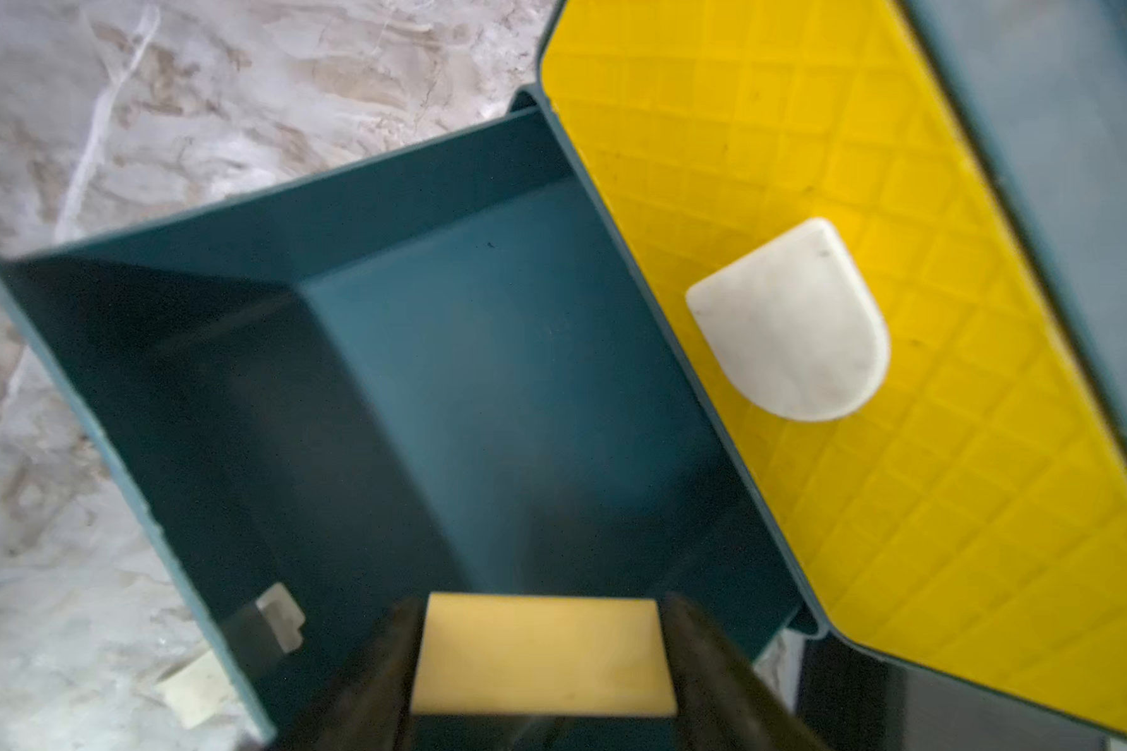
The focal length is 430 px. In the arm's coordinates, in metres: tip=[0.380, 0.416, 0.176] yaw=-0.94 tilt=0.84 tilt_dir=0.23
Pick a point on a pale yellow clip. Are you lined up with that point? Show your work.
Pale yellow clip: pixel (542, 657)
Spot straight below the gripper: (547, 619)
Offset right in the image ≈ -0.008 m
Offset up in the image ≈ -0.003 m
Image right, in the arm's axes = (cos(yaw), sin(yaw)) = (cos(-0.94), sin(-0.94)) = (0.590, -0.808)
Image up, in the arm's axes = (-sin(yaw), cos(yaw)) = (0.808, 0.590)
Move = offset right × image right + offset up × image up = -0.008 × (0.590, -0.808) + (-0.003) × (0.808, 0.590) = (-0.007, 0.005) m
Target = tip + move = (0.380, 0.416) + (-0.007, 0.005) = (0.373, 0.421) m
Distance to move = √((-0.007)² + 0.005²) = 0.009 m
Lined up (within 0.02 m)? 0.009 < 0.02, so yes
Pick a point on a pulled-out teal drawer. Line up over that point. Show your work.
Pulled-out teal drawer: pixel (446, 367)
Spot straight below the gripper: (547, 619)
Offset right in the image ≈ -0.015 m
Offset up in the image ≈ 0.073 m
Image right, in the arm's axes = (cos(yaw), sin(yaw)) = (cos(-0.94), sin(-0.94)) = (0.590, -0.808)
Image up, in the arm's axes = (-sin(yaw), cos(yaw)) = (0.808, 0.590)
Move = offset right × image right + offset up × image up = -0.015 × (0.590, -0.808) + 0.073 × (0.808, 0.590) = (0.050, 0.055) m
Target = tip + move = (0.380, 0.416) + (0.050, 0.055) = (0.430, 0.471) m
Distance to move = √(0.050² + 0.055²) = 0.074 m
Already lined up (within 0.02 m)? 0.074 ≥ 0.02, so no
